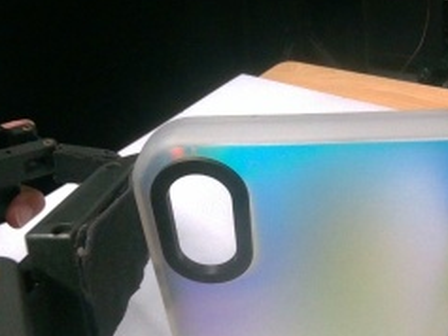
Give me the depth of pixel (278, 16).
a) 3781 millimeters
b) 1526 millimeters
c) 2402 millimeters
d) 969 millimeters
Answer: b
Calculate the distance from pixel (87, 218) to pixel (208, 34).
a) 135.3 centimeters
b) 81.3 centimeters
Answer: a
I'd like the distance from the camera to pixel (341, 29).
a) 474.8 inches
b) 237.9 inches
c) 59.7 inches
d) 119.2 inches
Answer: c
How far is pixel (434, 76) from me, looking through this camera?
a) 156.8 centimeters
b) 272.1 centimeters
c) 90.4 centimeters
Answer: a
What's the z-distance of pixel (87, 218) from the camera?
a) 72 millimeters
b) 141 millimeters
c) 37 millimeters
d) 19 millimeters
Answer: a
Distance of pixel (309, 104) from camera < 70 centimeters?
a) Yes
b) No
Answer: a
